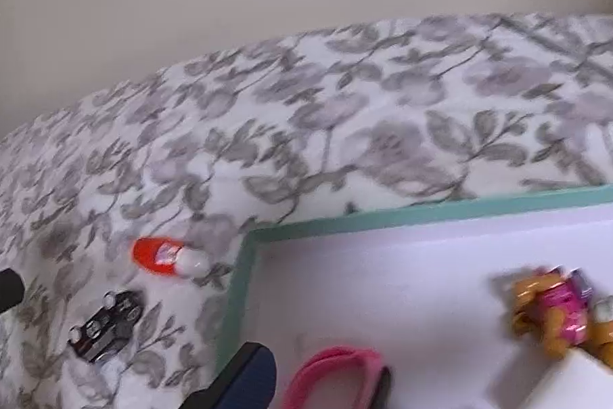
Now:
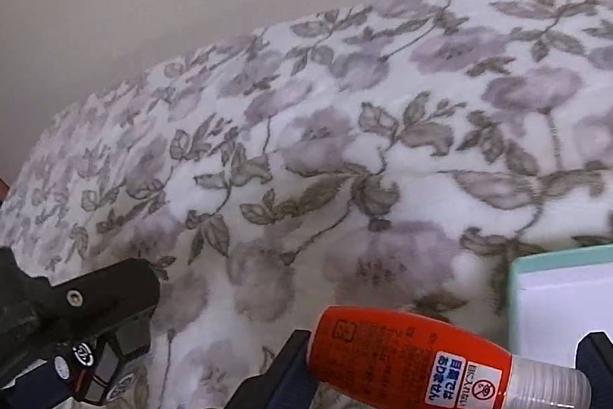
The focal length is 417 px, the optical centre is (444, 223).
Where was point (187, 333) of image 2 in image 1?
[77, 296]
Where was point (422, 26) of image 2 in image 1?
[270, 65]
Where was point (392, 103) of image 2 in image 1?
[229, 128]
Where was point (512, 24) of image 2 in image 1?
[335, 59]
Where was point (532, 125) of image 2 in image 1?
[314, 140]
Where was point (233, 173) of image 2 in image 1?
[119, 182]
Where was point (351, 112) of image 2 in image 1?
[202, 136]
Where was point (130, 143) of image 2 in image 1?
[61, 160]
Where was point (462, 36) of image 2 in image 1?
[293, 72]
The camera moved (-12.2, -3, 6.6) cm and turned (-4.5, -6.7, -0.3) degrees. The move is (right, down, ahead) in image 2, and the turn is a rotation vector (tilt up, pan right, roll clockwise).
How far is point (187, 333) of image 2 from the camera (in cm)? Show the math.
Match in image 1: (77, 296)
Lens distortion: too large to triangulate
Depth ≈ 22.4 cm
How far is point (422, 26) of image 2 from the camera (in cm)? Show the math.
Match in image 1: (270, 65)
Lens distortion: too large to triangulate
Depth ≈ 33.9 cm
